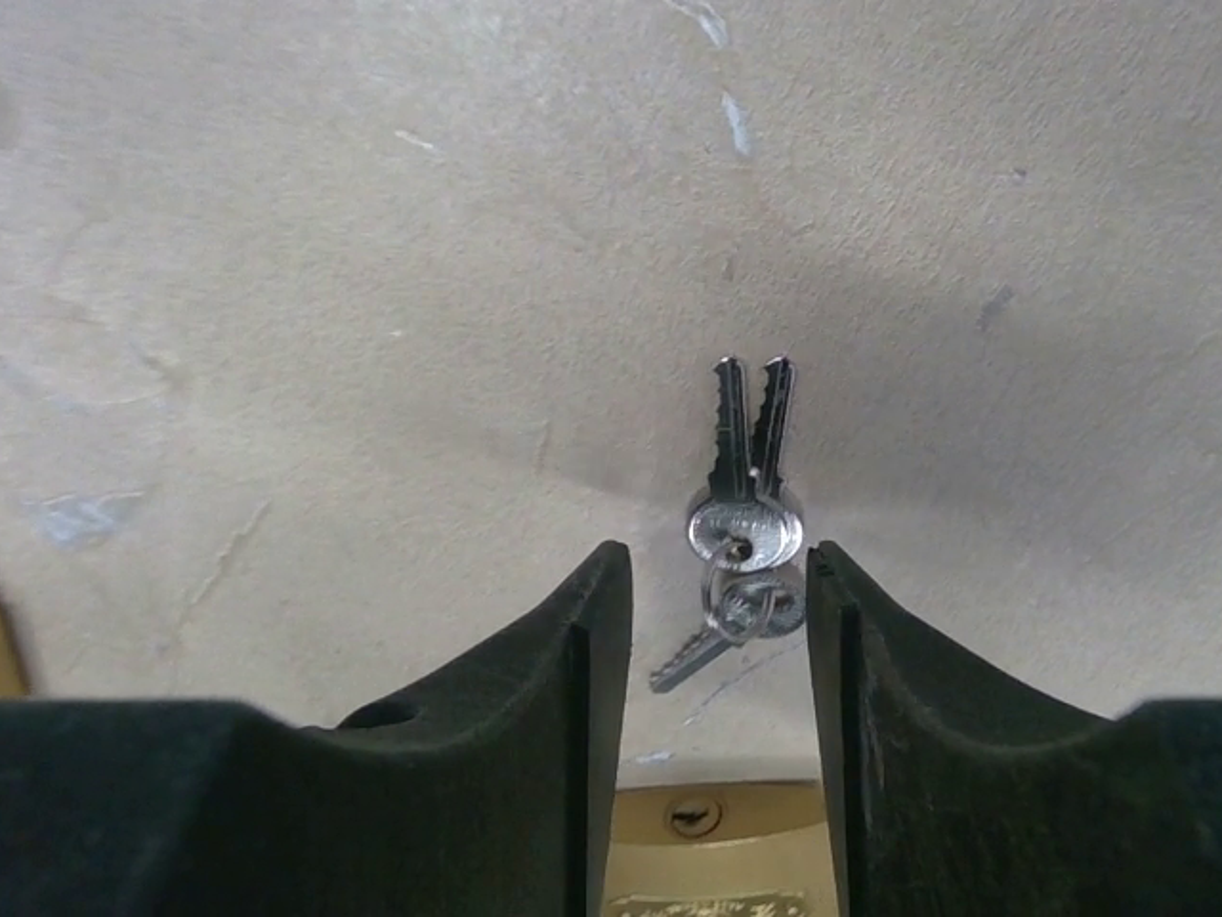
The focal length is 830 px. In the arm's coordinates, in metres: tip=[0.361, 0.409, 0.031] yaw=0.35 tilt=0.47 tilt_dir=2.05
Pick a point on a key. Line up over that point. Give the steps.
Key: pixel (743, 511)
Spot straight below the gripper: (723, 527)
Gap right in the image: about 0.004 m
Gap up in the image: about 0.004 m
Image right, in the arm's axes = (cos(yaw), sin(yaw)) = (cos(0.35), sin(0.35)) = (0.939, 0.343)
Image up, in the arm's axes = (-sin(yaw), cos(yaw)) = (-0.343, 0.939)
Move = gap right * image right + gap up * image up = 0.004 * (0.939, 0.343) + 0.004 * (-0.343, 0.939) = (0.002, 0.005) m
New position = tip + move = (0.361, 0.409) + (0.002, 0.005) = (0.363, 0.414) m
Length of the move = sqrt(0.002^2 + 0.005^2) = 0.005 m
Lined up to begin with (within 0.02 m)? 0.005 < 0.02, so yes
